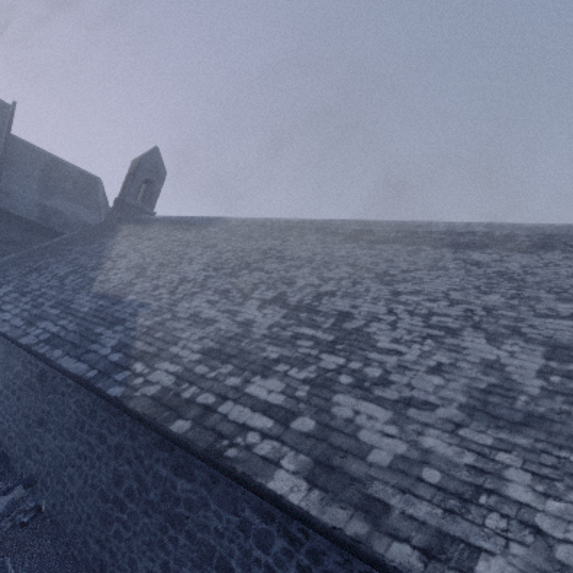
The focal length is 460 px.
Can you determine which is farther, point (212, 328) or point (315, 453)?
point (212, 328)

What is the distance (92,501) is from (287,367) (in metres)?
4.10

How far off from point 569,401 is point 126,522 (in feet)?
21.8

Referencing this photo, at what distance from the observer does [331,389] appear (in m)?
7.33

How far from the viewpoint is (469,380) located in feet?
22.7

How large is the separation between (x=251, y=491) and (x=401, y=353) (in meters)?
3.30

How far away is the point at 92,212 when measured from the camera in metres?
26.9

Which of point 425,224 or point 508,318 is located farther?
point 425,224

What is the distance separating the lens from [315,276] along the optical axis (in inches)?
459

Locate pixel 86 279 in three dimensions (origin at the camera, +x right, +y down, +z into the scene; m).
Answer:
(-6.80, -0.29, 15.56)

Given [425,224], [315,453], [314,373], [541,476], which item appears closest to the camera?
[541,476]

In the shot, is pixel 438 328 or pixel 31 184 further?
pixel 31 184

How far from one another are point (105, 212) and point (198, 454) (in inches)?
973

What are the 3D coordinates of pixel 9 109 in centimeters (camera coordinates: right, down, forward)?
(-1566, -1001, 2491)

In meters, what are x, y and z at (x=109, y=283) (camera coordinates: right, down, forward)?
(-5.60, -0.13, 14.54)

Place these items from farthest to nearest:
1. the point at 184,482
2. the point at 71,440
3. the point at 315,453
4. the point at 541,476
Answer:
the point at 71,440
the point at 184,482
the point at 315,453
the point at 541,476

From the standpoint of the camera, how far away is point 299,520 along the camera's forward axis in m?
5.50

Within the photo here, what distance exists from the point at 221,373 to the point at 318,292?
3311 millimetres

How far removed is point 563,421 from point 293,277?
22.9 ft

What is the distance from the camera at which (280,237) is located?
15.4m

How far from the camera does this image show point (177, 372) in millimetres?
8793

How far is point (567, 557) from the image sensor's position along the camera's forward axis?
444 centimetres

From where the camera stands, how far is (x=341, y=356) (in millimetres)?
8125
